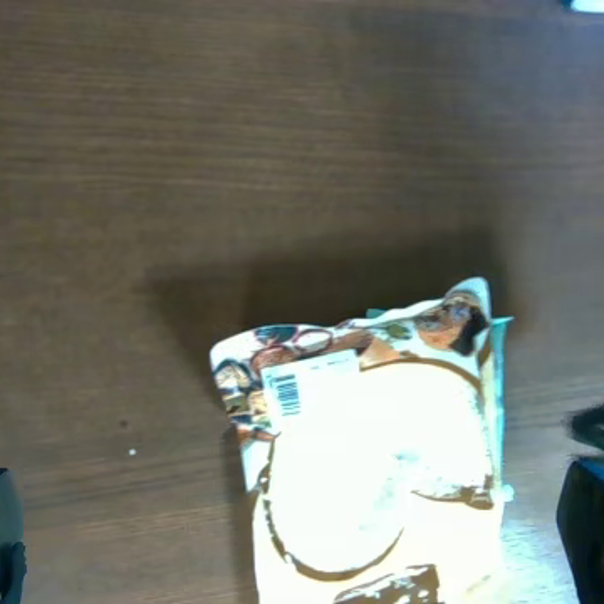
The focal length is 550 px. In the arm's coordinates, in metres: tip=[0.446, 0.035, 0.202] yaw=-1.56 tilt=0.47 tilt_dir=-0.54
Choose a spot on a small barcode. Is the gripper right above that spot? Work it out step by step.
Small barcode: at (286, 388)
Spot straight below the gripper: (190, 344)
Error right in the picture: about 0.045 m
Error up in the picture: about -0.018 m
Picture right, in the arm's axes = (cos(yaw), sin(yaw)) = (cos(-1.56), sin(-1.56)) = (0.011, -1.000)
Picture up, in the arm's axes = (-sin(yaw), cos(yaw)) = (1.000, 0.011)
Move = error right * picture right + error up * picture up = 0.045 * (0.011, -1.000) + (-0.018) * (1.000, 0.011) = (-0.018, -0.045) m
New position = tip + move = (0.446, 0.035) + (-0.018, -0.045) = (0.428, -0.010) m
Length of the move = sqrt((-0.018)^2 + (-0.045)^2) = 0.048 m
Lined up (within 0.02 m)? 0.048 >= 0.02, so no
